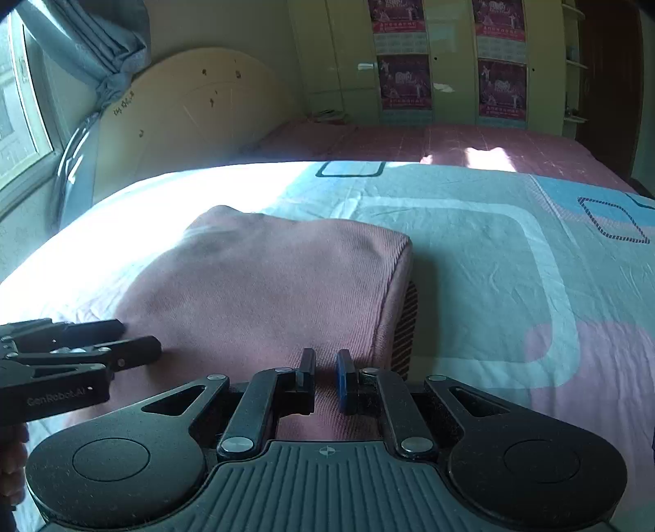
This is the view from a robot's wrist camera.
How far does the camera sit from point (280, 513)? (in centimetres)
approx. 3.9 cm

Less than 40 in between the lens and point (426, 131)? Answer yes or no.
no

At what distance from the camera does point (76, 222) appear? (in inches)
approx. 19.8 in

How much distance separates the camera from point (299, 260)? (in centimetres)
approx. 24.3 cm

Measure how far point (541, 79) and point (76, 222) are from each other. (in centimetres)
approx. 276.9 cm

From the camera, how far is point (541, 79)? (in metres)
approx. 1.489 m

